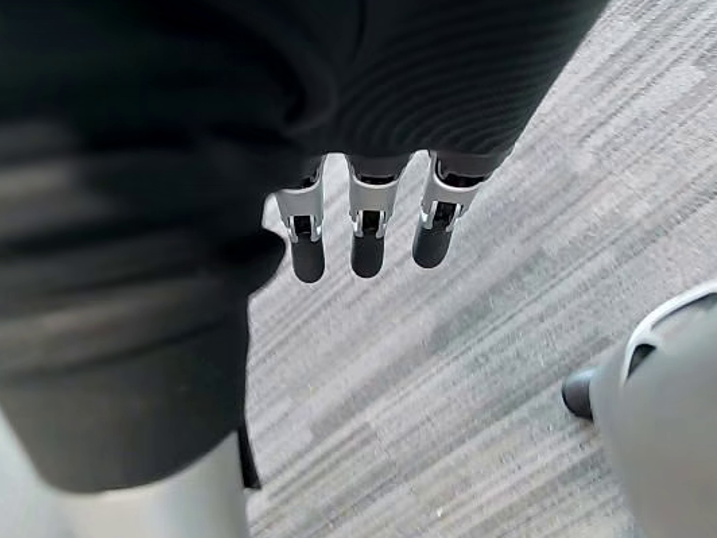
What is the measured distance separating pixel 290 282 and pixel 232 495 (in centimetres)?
61.7

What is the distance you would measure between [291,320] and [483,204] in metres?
0.34

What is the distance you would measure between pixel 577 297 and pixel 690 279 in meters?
0.11

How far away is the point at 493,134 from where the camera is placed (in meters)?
0.09

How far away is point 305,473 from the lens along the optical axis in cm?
61.5

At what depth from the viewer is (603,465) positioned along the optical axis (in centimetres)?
47.1

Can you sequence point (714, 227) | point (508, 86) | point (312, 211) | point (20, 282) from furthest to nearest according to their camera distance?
1. point (714, 227)
2. point (312, 211)
3. point (508, 86)
4. point (20, 282)

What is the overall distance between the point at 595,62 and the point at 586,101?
5.1 centimetres

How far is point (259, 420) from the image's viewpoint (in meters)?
0.66

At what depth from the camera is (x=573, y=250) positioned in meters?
0.52

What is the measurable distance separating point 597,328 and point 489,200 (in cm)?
21.1

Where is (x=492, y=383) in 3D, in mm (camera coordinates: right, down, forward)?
(175, 151, 532)

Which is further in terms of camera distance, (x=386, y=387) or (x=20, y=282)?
(x=386, y=387)

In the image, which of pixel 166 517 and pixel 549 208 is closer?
pixel 166 517

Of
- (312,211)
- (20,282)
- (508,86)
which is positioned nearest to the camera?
(20,282)

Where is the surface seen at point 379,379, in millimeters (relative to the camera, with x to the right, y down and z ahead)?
(30, 164, 591)

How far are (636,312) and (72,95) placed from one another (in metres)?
0.57

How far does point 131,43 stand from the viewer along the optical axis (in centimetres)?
3.9

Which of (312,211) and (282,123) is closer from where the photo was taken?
(282,123)

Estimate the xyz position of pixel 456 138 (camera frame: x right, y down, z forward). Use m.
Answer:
(0.019, -0.026, 0.084)

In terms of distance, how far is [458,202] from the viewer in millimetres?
147

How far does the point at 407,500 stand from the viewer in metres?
0.55

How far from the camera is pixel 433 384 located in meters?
0.56
